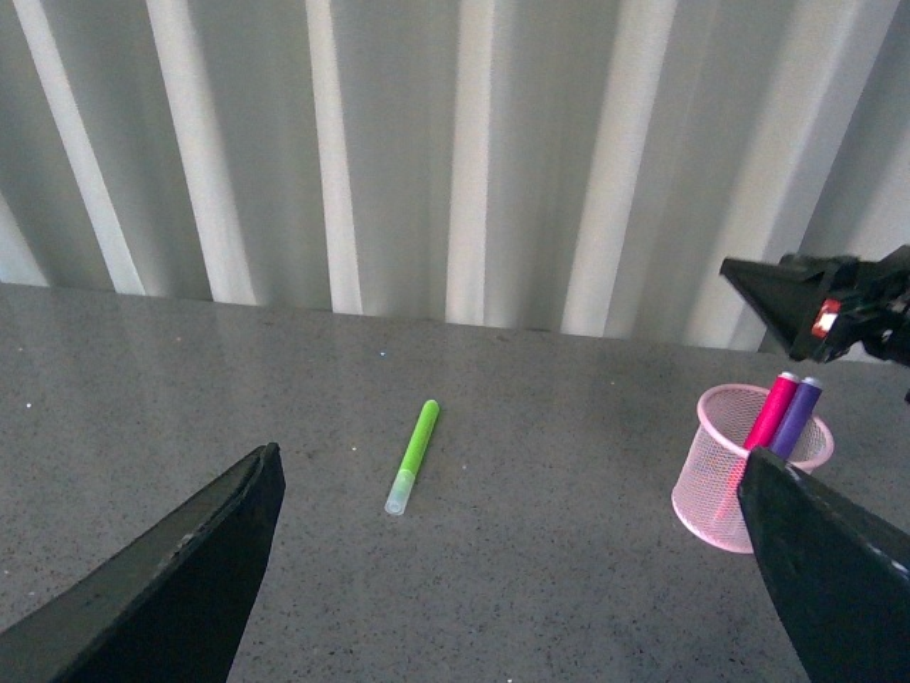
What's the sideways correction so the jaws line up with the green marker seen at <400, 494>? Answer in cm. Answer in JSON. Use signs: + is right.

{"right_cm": -5.1}

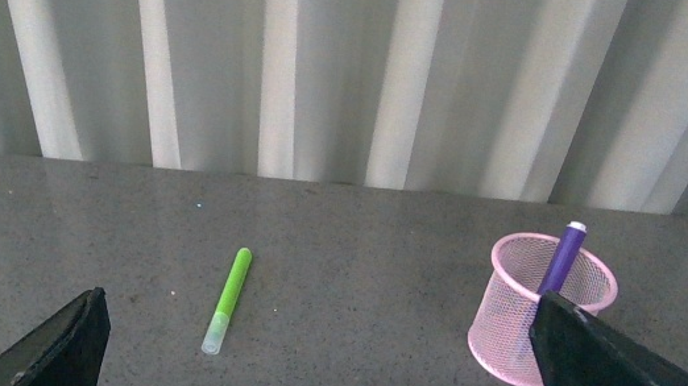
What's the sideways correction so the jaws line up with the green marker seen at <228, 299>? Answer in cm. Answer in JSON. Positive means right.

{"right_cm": -4.4}

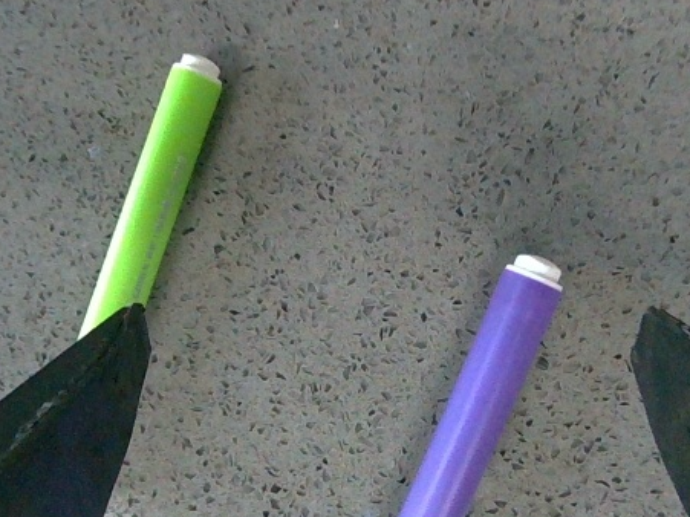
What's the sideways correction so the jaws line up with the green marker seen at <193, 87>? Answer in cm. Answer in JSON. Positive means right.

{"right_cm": -4.7}

